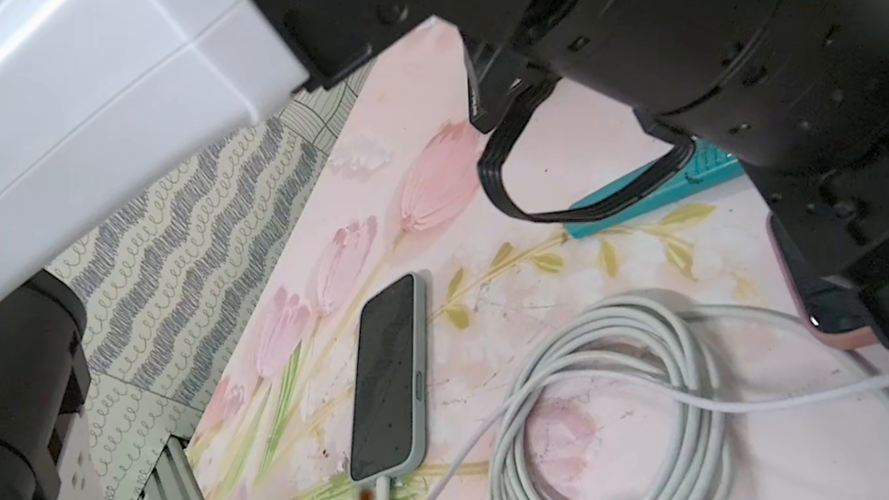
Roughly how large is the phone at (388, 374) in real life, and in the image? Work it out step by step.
Physical span ≈ 14.5 cm
Endpoints: (387, 475), (389, 286)
Apparent span = √((389 − 387)² + (475 − 286)²) = 189 px
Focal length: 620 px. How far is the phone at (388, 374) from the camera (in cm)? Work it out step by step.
Distance = focal length × physical span ÷ apparent span = 620 × 14.5 ÷ 189 = 47.6 cm
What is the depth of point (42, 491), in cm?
27.4
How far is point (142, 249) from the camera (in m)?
0.73
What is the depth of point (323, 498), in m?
0.49
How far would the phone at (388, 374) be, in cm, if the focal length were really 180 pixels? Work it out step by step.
Distance = focal length × physical span ÷ apparent span = 180 × 14.5 ÷ 189 = 13.8 cm
